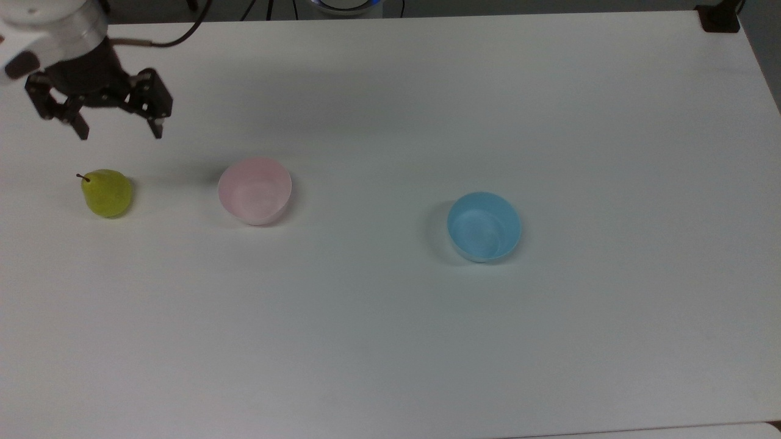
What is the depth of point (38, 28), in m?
0.499
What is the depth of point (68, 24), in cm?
50.8
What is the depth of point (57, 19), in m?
0.499
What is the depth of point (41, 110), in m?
0.640
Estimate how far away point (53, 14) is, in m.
0.494
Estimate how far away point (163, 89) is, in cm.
64.9
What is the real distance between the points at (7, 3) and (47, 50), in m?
0.049
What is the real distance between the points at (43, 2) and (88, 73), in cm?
9.3
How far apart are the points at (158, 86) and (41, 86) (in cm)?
12.4
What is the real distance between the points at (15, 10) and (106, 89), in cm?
14.1
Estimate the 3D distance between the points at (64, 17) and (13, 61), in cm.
6.2
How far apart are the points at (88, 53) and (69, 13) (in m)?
0.058
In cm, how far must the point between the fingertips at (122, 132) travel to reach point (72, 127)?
5.6
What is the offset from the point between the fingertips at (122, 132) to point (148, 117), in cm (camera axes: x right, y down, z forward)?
5.1, -1.2, -4.0
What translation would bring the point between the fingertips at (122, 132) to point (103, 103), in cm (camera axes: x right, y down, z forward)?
0.9, -2.4, -6.5
